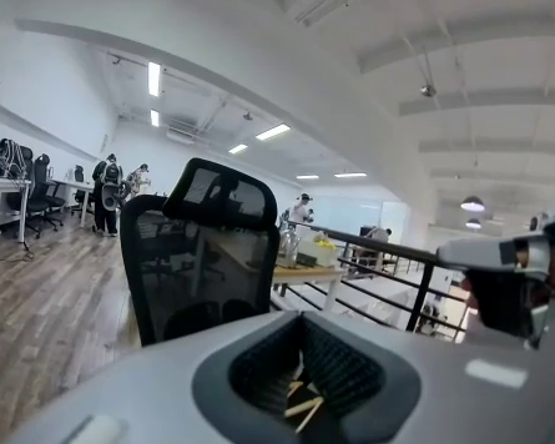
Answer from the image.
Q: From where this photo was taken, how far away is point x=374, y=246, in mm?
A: 1317mm
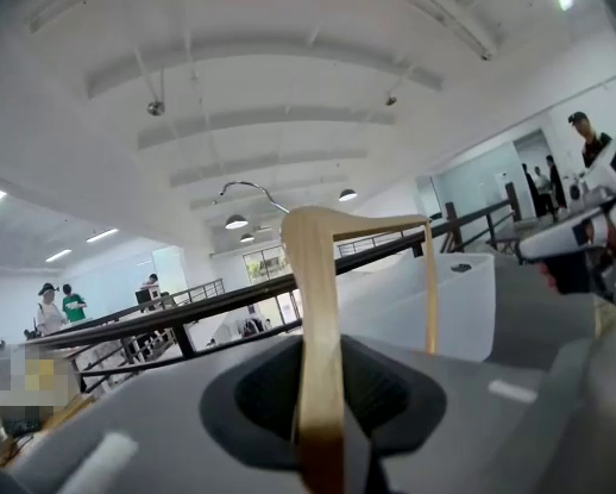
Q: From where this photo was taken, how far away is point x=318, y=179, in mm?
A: 5965mm
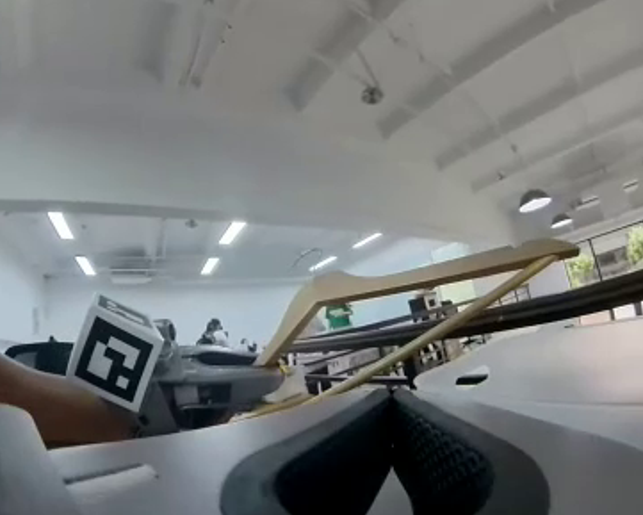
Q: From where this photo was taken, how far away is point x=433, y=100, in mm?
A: 3069mm
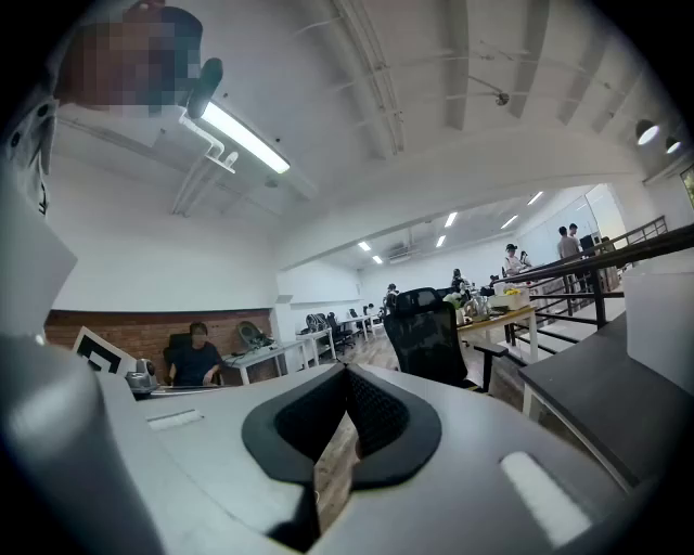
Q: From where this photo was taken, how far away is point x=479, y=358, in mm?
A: 1843mm
